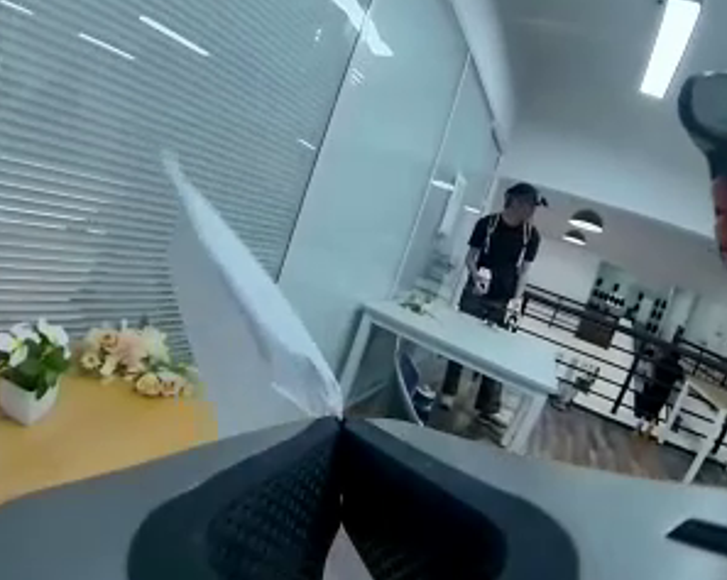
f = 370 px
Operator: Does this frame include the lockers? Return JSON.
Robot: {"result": false}
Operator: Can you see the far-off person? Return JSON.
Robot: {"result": true}
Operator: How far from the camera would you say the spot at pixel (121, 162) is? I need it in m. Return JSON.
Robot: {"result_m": 0.66}
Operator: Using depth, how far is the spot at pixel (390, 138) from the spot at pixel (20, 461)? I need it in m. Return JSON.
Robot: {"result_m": 1.60}
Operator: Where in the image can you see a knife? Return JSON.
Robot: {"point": null}
